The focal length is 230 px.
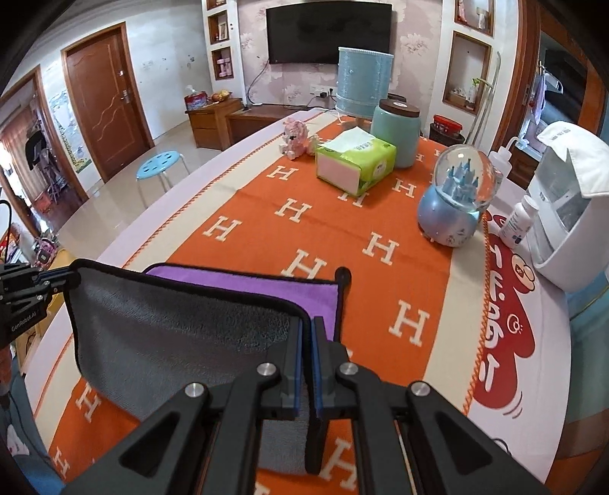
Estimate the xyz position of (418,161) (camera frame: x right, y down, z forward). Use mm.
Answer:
(269, -241, 476)

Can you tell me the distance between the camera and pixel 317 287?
0.887 ft

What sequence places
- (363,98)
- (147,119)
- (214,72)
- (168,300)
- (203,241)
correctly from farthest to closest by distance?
(147,119), (214,72), (363,98), (203,241), (168,300)

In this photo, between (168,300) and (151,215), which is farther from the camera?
(151,215)

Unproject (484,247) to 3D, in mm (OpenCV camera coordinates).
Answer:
(307, -25, 315)

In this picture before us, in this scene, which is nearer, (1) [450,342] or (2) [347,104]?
(1) [450,342]

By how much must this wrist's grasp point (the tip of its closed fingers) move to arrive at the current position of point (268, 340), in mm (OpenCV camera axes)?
(-26, 15, 18)

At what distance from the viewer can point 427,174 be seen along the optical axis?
17.45 inches

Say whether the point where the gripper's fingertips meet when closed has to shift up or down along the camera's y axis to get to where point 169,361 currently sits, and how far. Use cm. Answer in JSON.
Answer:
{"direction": "down", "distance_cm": 4.3}

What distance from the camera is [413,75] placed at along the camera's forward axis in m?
1.198

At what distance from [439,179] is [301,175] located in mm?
253

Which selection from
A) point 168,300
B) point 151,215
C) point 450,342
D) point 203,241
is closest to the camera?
point 168,300

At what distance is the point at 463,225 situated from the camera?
0.893ft

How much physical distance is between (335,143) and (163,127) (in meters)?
3.492

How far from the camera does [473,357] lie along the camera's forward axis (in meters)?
0.213

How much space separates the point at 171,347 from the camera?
0.507 feet

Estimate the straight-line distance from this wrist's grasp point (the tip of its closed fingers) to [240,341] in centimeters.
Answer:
5.2

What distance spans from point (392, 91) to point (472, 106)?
0.651m

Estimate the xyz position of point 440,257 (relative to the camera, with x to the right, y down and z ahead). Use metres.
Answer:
(0.199, -0.006, 0.304)

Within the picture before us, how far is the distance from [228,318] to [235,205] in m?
0.270

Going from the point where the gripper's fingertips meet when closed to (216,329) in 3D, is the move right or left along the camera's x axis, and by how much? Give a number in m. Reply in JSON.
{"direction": "left", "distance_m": 0.064}

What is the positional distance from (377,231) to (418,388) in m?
0.288

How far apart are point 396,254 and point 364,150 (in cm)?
19.5

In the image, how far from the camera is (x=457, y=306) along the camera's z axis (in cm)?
25.6

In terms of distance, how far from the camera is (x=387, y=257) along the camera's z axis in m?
0.305

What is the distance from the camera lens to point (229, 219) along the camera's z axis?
35.7 cm
